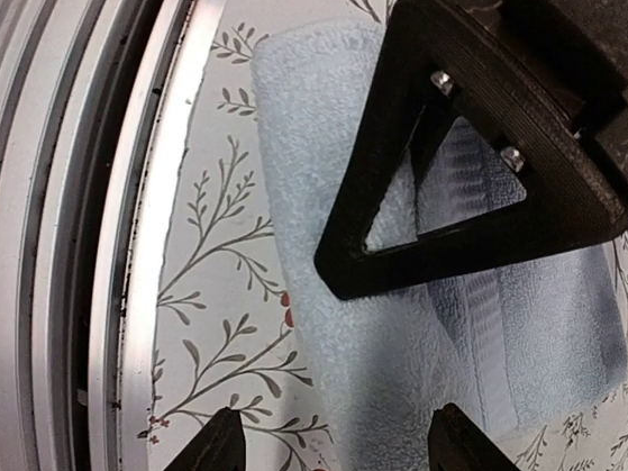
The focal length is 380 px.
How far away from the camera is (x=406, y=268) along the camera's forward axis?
3.64 inches

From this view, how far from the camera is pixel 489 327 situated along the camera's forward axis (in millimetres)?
128

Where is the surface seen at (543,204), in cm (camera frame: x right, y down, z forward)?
(4.2, -0.6, 6.2)

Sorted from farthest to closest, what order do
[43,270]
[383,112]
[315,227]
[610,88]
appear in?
[43,270]
[315,227]
[383,112]
[610,88]

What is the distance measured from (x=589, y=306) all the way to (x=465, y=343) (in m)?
0.064

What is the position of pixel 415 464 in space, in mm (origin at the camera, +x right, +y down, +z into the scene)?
(30, 69, 98)

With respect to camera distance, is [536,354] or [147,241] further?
[147,241]

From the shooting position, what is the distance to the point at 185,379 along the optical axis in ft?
0.460

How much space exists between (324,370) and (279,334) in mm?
41

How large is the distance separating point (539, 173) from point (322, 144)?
0.062 meters

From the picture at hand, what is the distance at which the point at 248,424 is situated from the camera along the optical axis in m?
0.143

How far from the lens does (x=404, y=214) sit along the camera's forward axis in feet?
0.357

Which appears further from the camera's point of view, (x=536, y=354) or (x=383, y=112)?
(x=536, y=354)

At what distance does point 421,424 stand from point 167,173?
0.130 metres

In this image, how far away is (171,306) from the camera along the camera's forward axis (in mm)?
140

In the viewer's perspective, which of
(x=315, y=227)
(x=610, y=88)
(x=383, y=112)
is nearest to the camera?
(x=610, y=88)

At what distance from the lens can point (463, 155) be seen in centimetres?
14.2

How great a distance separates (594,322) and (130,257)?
0.204 meters

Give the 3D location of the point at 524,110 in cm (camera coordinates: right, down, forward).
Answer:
(3.7, -2.2, 5.8)

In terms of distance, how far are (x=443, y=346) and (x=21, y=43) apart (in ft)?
0.718

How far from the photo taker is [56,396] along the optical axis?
13.7 centimetres

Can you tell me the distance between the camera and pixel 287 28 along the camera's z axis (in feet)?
0.474

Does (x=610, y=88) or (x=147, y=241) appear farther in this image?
(x=147, y=241)
